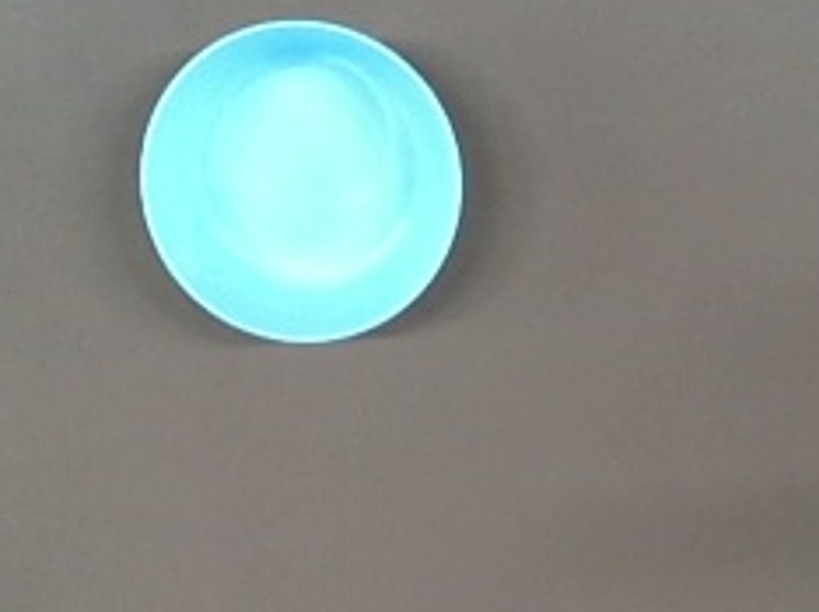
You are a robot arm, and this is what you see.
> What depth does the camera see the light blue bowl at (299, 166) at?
0.54 m.
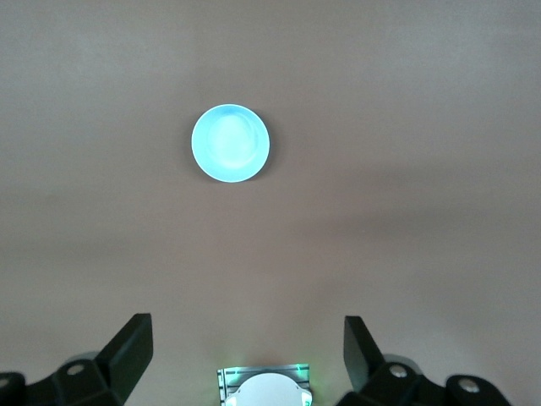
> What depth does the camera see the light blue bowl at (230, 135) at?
0.54 m.
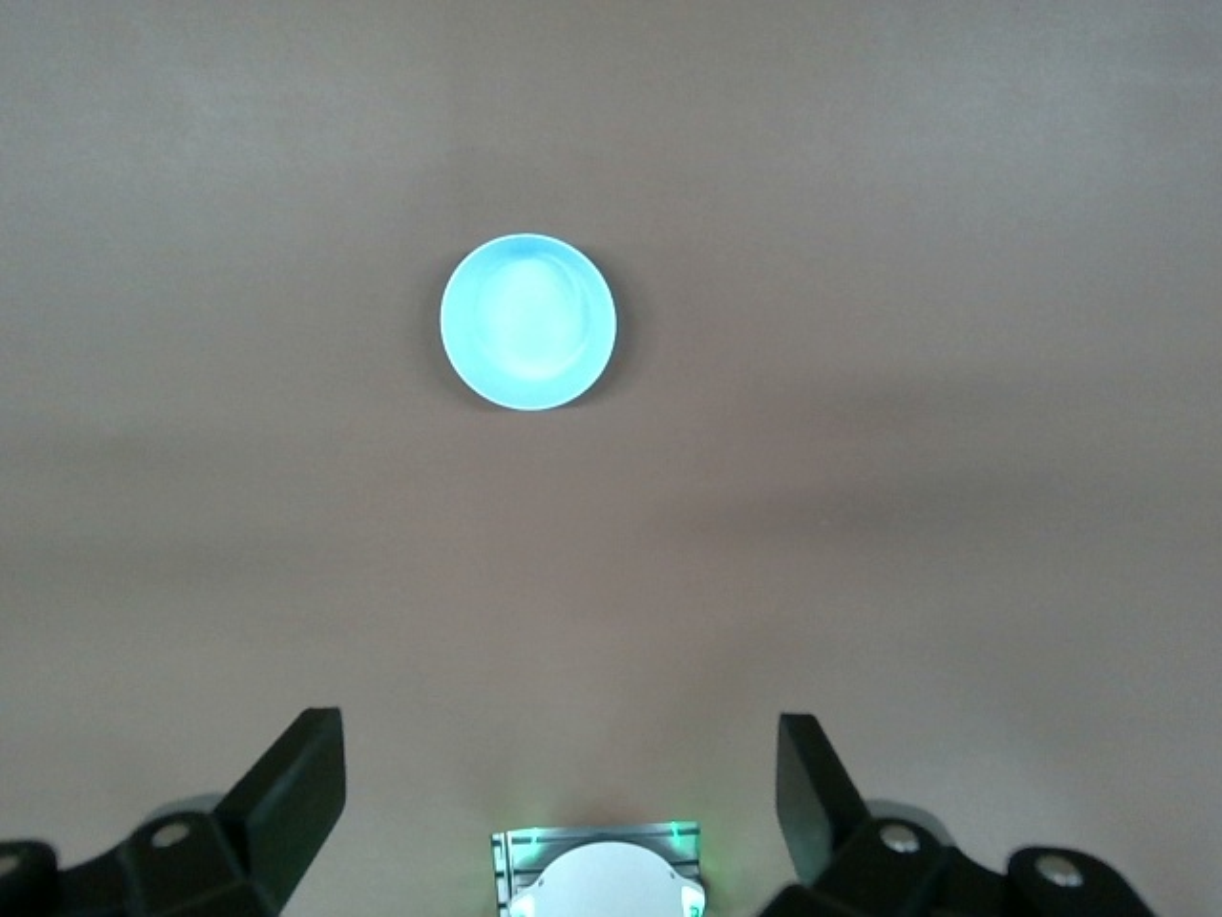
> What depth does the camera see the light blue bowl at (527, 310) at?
0.54 m.
